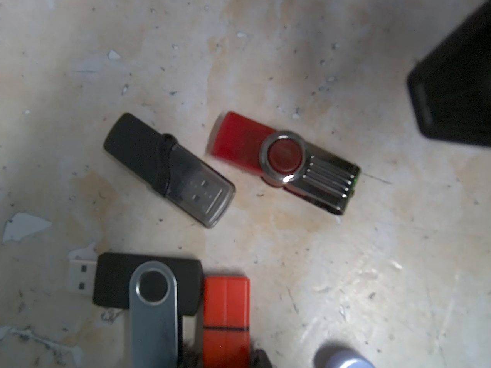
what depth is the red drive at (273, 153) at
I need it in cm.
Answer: 9.0
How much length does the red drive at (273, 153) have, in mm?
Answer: 54
